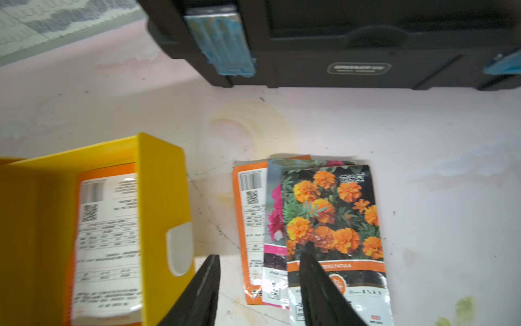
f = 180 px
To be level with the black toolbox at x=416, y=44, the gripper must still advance 4.1 inches.
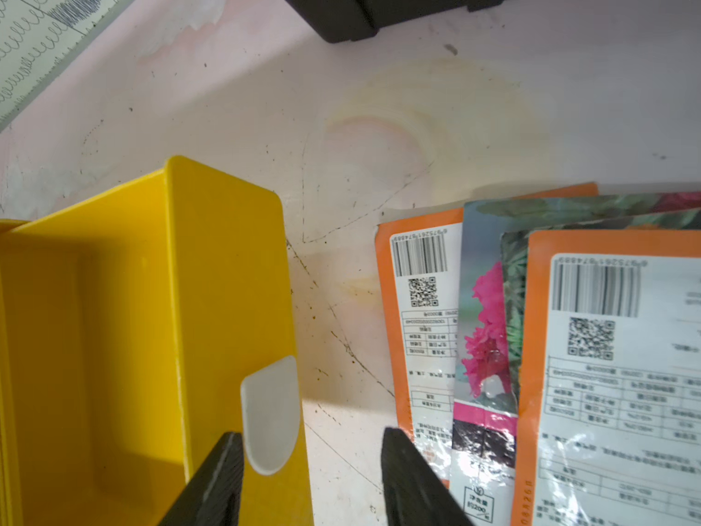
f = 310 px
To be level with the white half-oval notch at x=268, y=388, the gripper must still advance 1.1 inches.
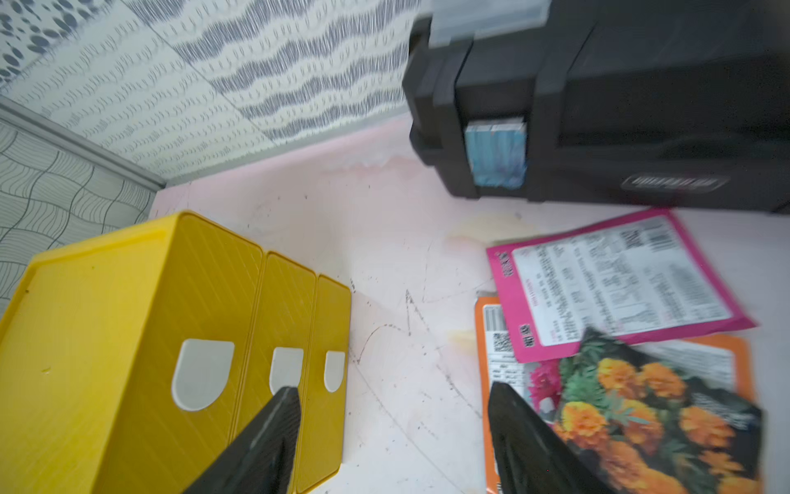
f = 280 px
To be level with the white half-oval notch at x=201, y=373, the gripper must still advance 2.1 inches.
